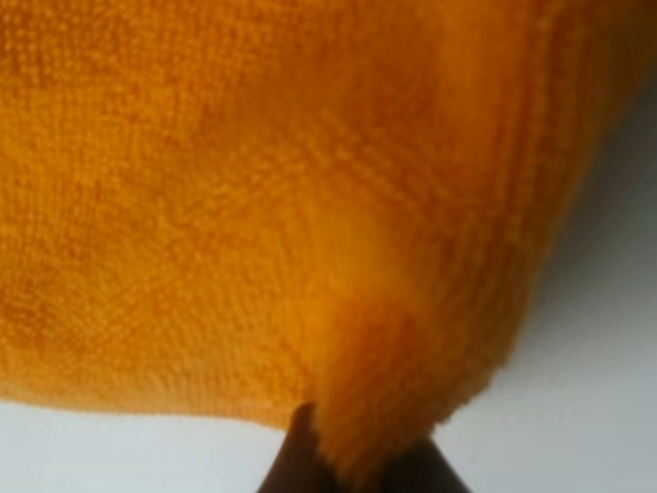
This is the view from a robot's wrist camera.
the spot at (138, 138) depth:
4.2 inches.
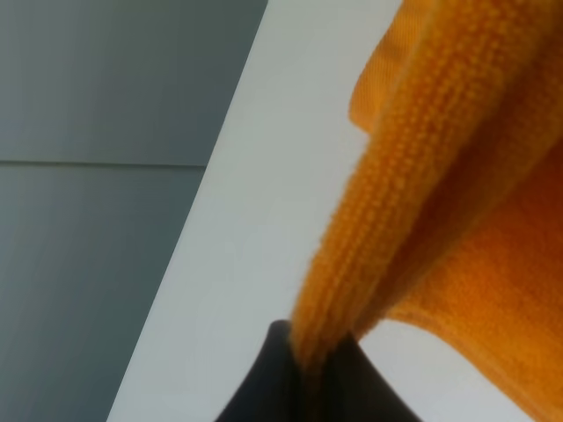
the spot at (251, 171) depth:
12.2 inches.
